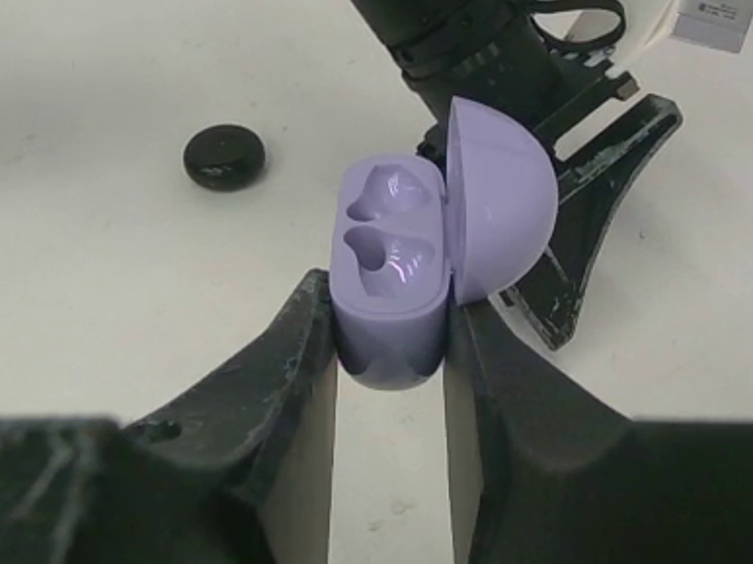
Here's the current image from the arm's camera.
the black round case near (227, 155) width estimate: 4.8 centimeters.
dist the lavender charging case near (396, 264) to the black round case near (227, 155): 34.3 centimeters.
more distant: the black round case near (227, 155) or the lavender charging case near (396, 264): The black round case.
